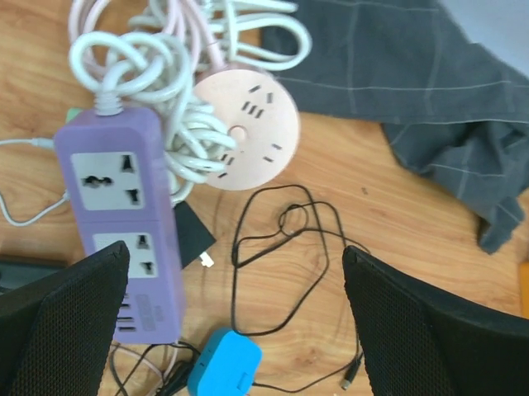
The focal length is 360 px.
How far the fingers are from the black plug near (195, 239), in inches?
5.6 inches

how far sideways is the blue adapter near (226, 363) from the tool tip
(Unit: inches)
left by 0.3 inches

Would the hand remain short of the round pink socket near (247, 127) following a 2.8 inches forward move along its axis?
yep

how far do the fingers have to go forward to get to the blue adapter near (226, 363)
(Unit: inches)
0.3 inches

lateral offset of the round pink socket near (247, 127) from the gripper fingers, in inches?
right by 0.3 inches

